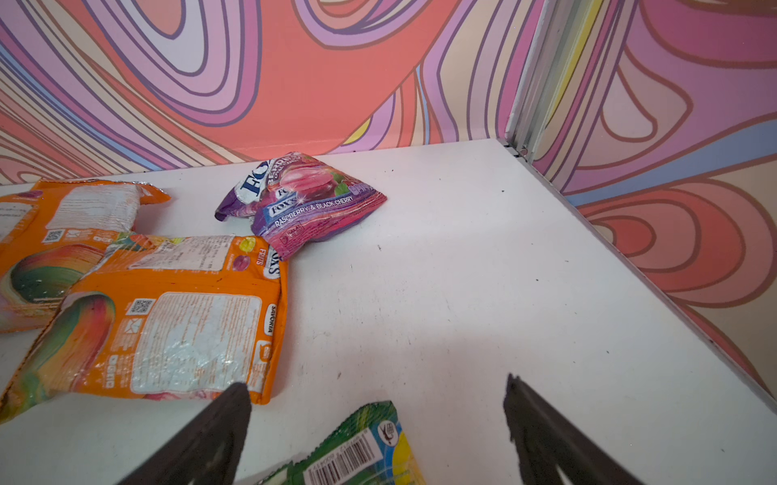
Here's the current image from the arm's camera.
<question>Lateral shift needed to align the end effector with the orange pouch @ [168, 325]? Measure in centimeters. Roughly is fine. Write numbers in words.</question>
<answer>Twelve centimetres left.</answer>
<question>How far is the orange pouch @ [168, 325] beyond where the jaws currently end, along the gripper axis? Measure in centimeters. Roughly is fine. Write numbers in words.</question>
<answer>Seven centimetres.</answer>
